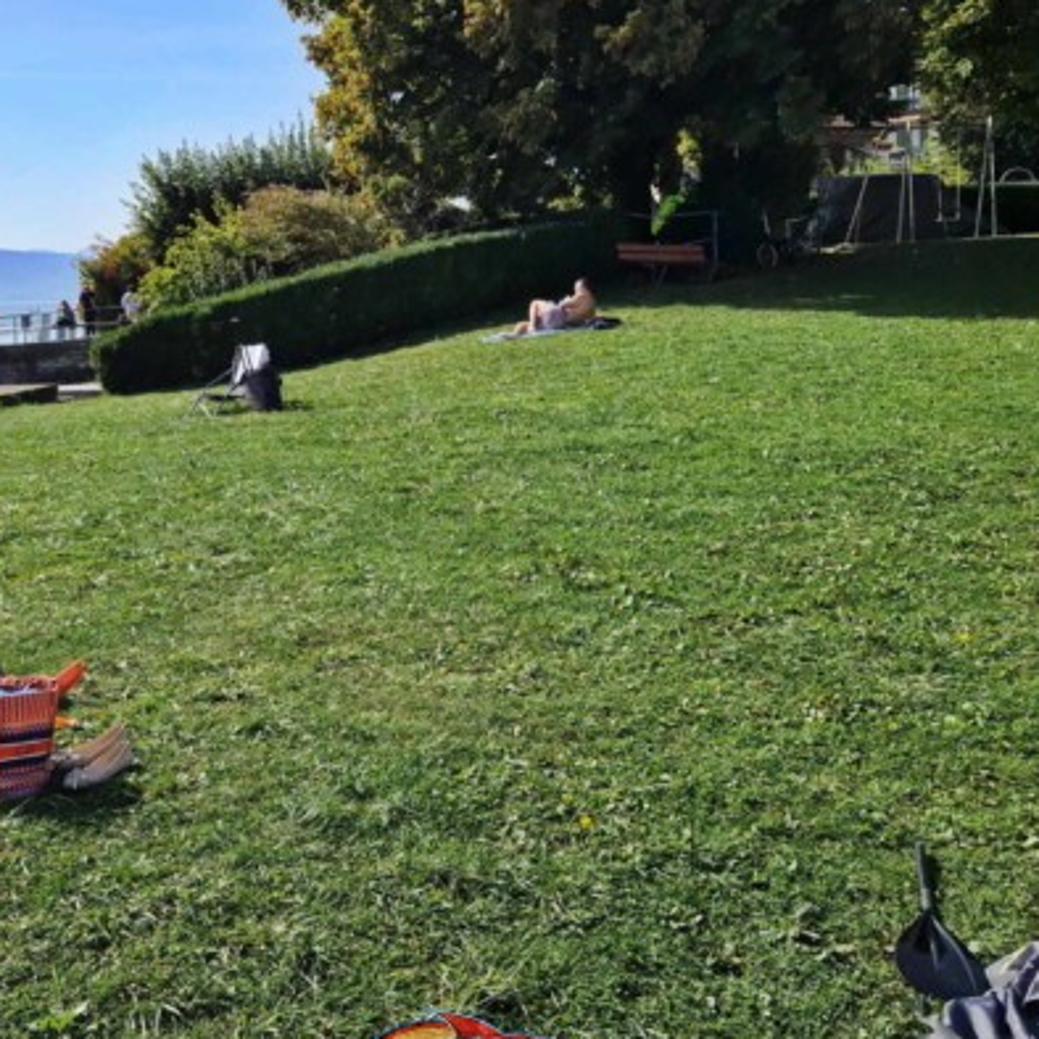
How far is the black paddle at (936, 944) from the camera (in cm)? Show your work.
Edges: (916, 842), (985, 991)
Real size ≈ 40.8 cm
Size in the image = √((985 − 916)² + (991 − 842)²) = 164 px
Focal length ≈ 1200 px
Depth = focal length × real size ÷ size in the image = 1200 × 40.8 ÷ 164 = 298.5 cm
